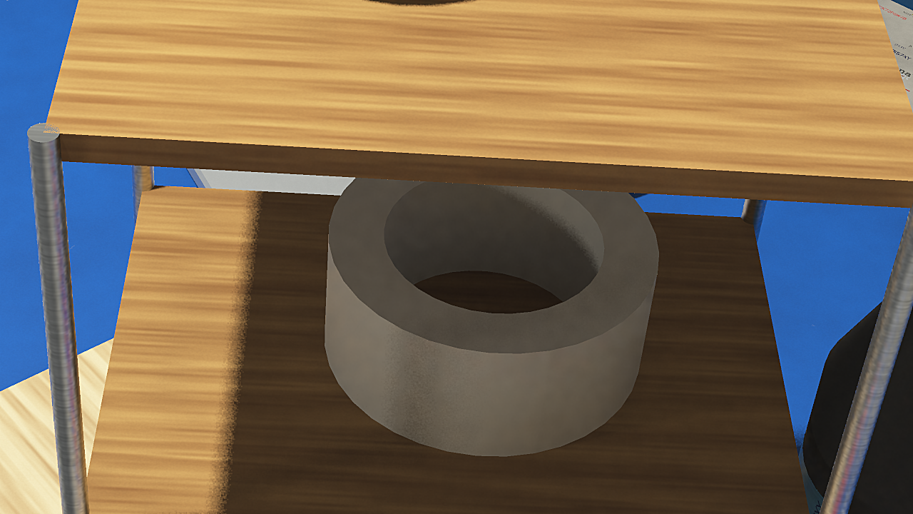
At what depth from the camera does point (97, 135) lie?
0.498 metres

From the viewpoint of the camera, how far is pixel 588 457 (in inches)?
25.19

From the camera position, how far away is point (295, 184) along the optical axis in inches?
38.80

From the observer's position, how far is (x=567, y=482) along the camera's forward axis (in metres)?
0.631

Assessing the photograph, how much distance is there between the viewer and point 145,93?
51.4 centimetres

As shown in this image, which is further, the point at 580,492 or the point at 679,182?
the point at 580,492

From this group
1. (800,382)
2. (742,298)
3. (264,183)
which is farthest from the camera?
(264,183)

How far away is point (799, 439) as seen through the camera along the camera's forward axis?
89.0 centimetres

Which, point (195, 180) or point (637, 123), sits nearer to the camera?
point (637, 123)

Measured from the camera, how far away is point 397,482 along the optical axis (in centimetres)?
62.5

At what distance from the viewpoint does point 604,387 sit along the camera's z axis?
25.10 inches

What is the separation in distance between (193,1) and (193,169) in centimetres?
44.9

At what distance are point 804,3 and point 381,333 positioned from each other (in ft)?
0.562

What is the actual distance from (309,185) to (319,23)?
1.454ft

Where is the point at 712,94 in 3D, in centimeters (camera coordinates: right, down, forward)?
(7.2, -4.6, 53.3)

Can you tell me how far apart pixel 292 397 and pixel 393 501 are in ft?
0.190

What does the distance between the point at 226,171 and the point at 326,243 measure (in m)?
0.287

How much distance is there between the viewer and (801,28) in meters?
0.562

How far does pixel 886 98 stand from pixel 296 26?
170 mm

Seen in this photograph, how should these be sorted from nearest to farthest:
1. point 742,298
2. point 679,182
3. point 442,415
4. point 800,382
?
1. point 679,182
2. point 442,415
3. point 742,298
4. point 800,382

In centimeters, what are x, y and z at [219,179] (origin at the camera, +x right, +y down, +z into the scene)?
(-12.4, -4.0, 98.4)

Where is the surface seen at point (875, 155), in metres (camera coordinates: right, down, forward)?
(0.115, -0.028, 0.517)
